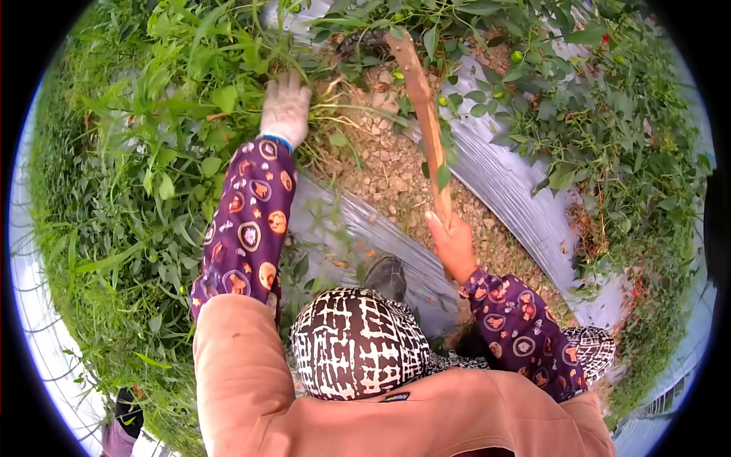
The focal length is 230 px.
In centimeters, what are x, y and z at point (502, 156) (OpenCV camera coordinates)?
(29.1, -15.9, 42.8)

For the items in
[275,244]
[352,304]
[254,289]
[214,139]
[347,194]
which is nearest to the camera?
[352,304]

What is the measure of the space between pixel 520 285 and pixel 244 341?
0.391 meters

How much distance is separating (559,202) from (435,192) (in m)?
0.380

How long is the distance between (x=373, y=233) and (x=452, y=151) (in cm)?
27.0

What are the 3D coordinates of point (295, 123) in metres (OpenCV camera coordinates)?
(-0.130, -0.194, 0.382)

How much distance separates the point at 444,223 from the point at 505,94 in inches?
12.43

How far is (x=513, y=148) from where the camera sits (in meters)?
0.413

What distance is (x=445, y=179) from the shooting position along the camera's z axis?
0.345m

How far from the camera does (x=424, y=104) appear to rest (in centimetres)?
29.6

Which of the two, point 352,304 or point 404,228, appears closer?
point 352,304

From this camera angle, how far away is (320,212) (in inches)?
20.10

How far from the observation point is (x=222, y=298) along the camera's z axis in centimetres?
19.3

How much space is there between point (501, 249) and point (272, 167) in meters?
0.607

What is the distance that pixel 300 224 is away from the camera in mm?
522

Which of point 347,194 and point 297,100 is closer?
point 297,100

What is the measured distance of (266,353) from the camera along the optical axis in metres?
0.179

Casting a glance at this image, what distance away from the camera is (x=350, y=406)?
144 millimetres

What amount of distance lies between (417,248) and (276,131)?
1.356ft

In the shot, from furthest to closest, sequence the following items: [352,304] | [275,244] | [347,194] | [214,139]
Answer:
1. [347,194]
2. [214,139]
3. [275,244]
4. [352,304]

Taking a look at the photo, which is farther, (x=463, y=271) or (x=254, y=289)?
(x=463, y=271)

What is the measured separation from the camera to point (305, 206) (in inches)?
20.04

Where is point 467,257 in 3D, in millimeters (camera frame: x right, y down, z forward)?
(169, 46, 369)
